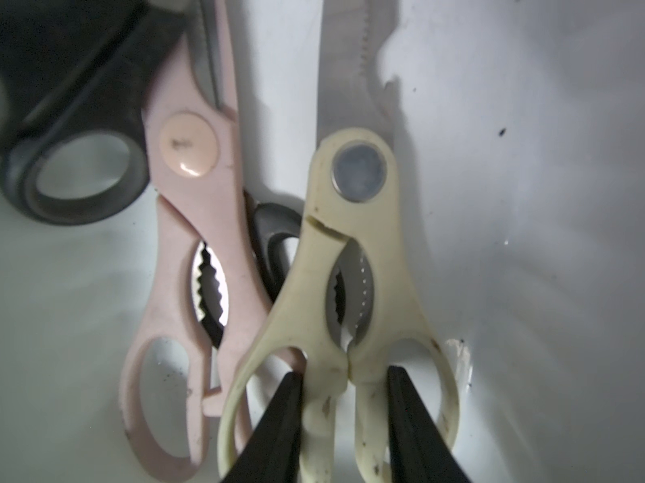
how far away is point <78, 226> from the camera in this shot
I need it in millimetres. 83 millimetres or so.
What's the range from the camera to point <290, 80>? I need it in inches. It's 3.3 inches away.
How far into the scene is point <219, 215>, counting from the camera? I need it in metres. Point <219, 215> sits about 0.085 metres away.
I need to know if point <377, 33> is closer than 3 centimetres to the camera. Nope.
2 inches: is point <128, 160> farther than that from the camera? Yep.
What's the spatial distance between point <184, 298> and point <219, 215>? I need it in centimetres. It's about 3.2 centimetres.
